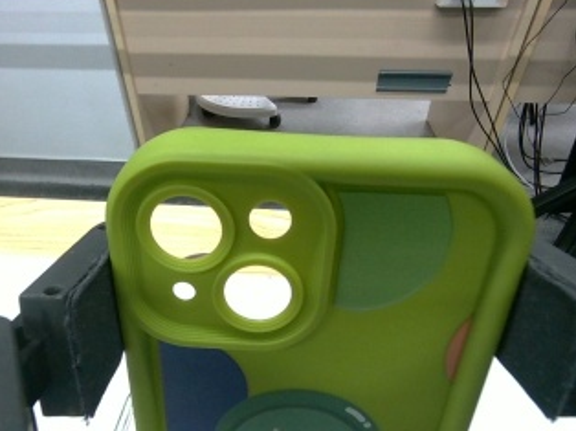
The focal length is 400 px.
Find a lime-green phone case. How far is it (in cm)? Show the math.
Pixel: (400, 252)
Edges: (114, 279), (518, 279)
Size in pixels = 518 - 114 = 404 px
Real size ~ 7.0 cm
Depth = focal length * real size / size in pixels = 400 * 7.0 / 404 = 6.9 cm
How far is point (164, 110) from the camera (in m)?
1.609
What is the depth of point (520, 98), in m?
1.188
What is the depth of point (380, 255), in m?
0.066
